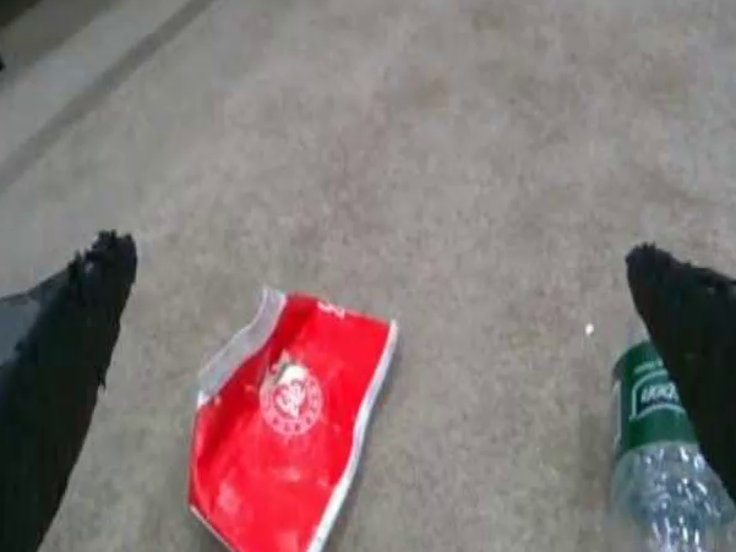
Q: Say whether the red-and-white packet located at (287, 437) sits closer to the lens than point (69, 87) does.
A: Yes.
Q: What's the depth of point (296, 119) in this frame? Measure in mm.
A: 638
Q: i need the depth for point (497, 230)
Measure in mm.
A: 497
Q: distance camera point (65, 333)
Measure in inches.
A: 4
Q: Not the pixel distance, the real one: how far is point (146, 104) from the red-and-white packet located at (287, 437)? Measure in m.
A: 0.46
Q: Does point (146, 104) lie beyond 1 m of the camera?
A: No.
